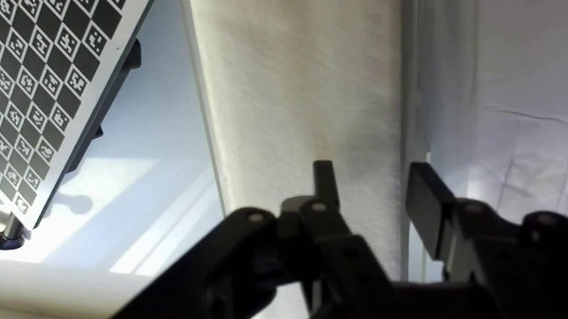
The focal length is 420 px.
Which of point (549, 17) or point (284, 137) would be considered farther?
point (549, 17)

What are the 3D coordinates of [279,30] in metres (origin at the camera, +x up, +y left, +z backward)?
(0.049, 0.002, -0.158)

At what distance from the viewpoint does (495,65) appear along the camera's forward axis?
0.298 meters

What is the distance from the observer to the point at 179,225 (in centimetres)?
47.6

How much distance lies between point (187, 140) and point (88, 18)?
157mm

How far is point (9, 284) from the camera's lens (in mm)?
644

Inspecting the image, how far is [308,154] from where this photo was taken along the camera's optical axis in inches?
7.05

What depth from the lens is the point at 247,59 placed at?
0.553 feet

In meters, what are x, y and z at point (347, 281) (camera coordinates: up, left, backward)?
(-0.025, -0.013, -0.088)

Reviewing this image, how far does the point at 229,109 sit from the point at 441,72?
19.9cm

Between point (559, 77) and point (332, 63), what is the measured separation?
219 millimetres

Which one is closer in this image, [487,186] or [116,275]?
[487,186]

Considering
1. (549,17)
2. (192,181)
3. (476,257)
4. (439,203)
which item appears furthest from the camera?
(192,181)

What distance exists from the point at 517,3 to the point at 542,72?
0.053 meters

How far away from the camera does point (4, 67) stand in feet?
1.103

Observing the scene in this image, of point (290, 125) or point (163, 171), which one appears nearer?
point (290, 125)

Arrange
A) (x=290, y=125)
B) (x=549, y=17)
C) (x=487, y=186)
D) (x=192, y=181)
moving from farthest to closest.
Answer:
(x=192, y=181) > (x=487, y=186) > (x=549, y=17) > (x=290, y=125)

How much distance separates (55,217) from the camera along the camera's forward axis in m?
0.535

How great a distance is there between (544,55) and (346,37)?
209 mm

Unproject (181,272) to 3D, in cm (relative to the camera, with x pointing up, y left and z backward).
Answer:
(-2.6, 2.4, -9.8)

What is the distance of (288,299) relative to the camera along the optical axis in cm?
22.4

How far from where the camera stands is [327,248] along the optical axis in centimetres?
10.0

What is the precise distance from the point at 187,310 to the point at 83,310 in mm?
620
